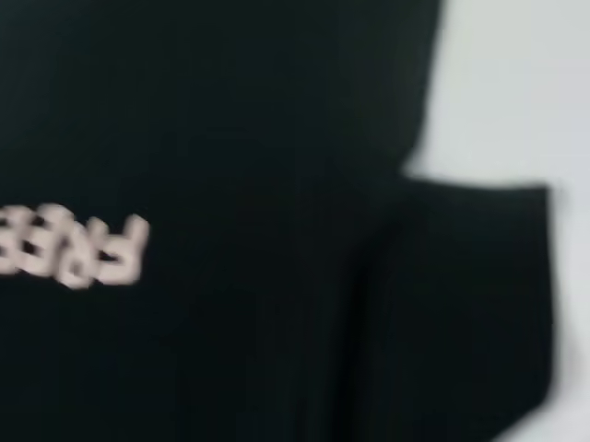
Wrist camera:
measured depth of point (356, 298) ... 0.311 meters.
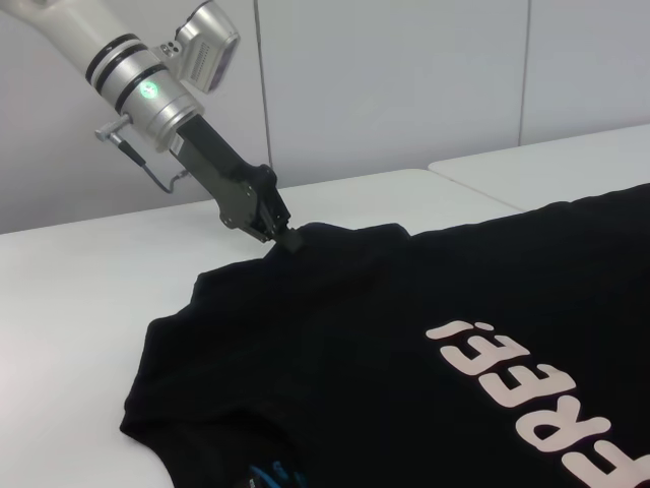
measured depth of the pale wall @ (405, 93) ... 0.860 meters.
